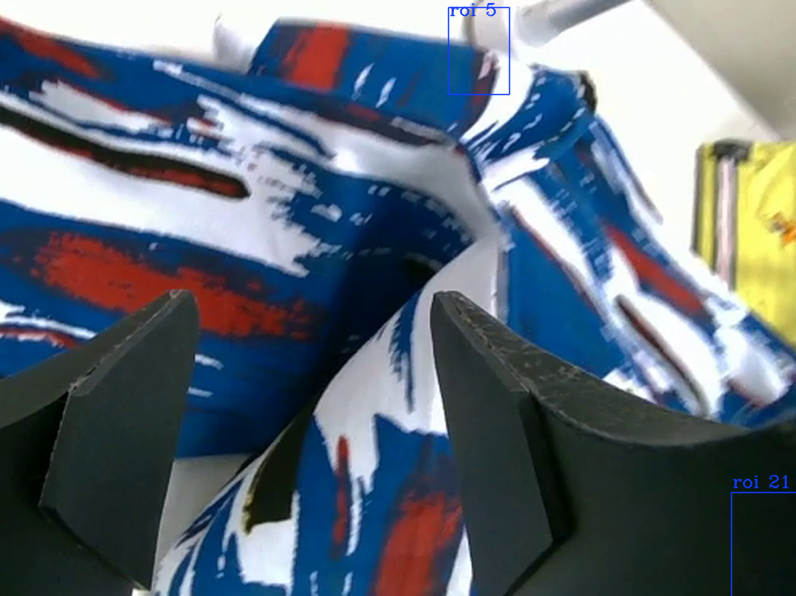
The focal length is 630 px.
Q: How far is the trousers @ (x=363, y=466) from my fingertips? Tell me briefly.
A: Estimated at 91 millimeters.
